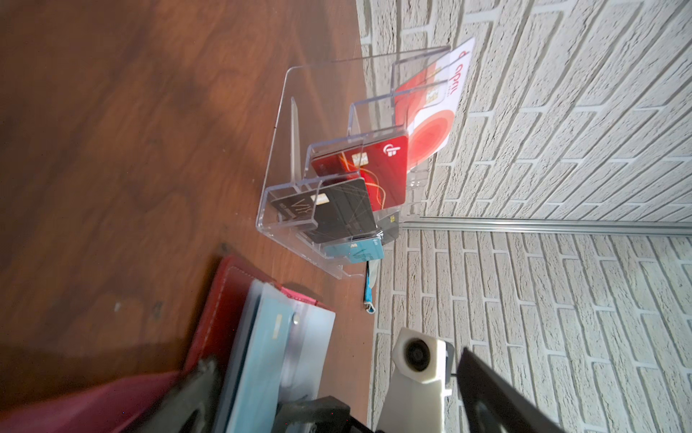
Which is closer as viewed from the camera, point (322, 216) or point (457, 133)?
point (322, 216)

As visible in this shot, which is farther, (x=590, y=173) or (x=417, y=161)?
(x=590, y=173)

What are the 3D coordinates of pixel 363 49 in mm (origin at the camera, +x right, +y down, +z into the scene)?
(42, -296, 435)

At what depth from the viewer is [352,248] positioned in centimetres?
24.1

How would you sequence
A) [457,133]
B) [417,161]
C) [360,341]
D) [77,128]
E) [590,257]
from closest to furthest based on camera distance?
[77,128], [417,161], [360,341], [457,133], [590,257]

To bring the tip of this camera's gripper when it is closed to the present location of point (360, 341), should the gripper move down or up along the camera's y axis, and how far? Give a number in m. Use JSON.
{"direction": "down", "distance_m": 0.167}

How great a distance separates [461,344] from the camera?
28.25 inches

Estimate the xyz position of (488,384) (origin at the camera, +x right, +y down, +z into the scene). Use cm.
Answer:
(4.7, 4.7, 7.7)

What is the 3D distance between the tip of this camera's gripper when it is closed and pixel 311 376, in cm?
9.6

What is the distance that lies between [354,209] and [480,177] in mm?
659

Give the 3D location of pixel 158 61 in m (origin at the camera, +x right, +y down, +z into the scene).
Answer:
(-0.060, -0.050, 0.079)

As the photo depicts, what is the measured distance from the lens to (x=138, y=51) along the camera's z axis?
0.240ft

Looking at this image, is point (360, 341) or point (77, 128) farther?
point (360, 341)

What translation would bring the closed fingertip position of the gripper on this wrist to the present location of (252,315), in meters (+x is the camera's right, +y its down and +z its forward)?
(-0.039, -0.013, 0.015)

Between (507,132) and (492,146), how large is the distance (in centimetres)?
4.4

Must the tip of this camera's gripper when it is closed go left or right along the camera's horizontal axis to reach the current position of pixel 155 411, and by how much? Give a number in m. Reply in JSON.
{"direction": "left", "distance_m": 0.048}

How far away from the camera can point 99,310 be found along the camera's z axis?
0.213 feet

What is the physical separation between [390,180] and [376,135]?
1.70 inches

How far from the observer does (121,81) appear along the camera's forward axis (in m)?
0.069

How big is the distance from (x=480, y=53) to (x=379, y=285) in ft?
2.132

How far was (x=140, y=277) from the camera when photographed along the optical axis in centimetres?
7.5

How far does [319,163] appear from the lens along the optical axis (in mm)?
139

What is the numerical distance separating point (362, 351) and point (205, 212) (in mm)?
501

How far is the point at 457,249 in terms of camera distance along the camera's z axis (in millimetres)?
846

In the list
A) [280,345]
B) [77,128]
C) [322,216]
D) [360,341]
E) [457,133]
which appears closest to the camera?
[77,128]

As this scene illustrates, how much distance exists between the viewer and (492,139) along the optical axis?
1.856 ft

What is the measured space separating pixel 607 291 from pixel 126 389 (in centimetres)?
106.1
